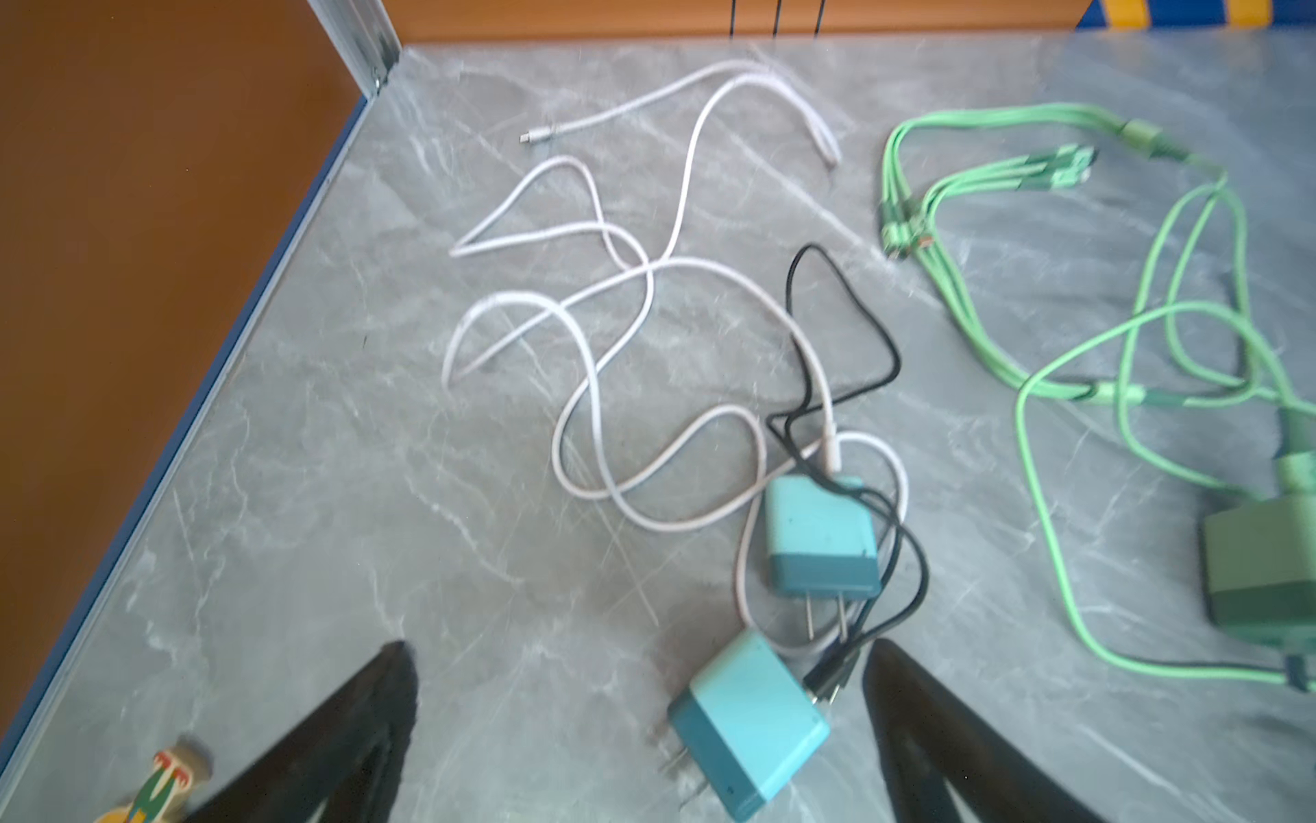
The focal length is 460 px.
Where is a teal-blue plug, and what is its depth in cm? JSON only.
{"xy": [747, 721], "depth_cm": 16.3}
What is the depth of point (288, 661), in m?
0.210
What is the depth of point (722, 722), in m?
0.163
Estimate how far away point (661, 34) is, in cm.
41.5
